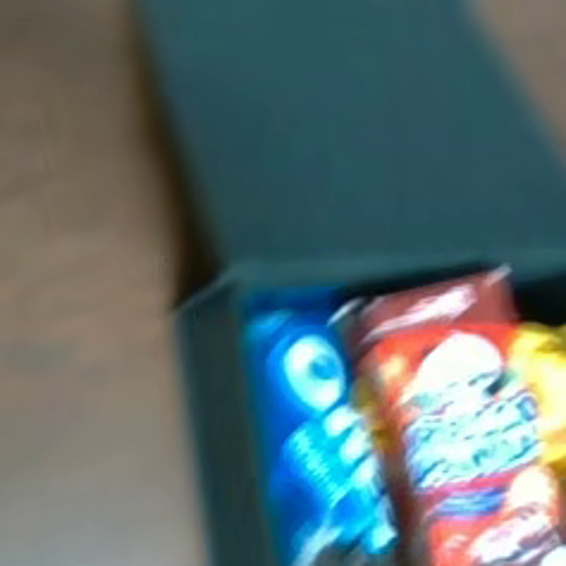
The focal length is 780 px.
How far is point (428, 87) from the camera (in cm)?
38.9
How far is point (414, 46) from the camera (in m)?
0.41
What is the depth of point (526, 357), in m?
0.34
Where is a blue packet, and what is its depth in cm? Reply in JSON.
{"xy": [328, 495], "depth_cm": 29.8}
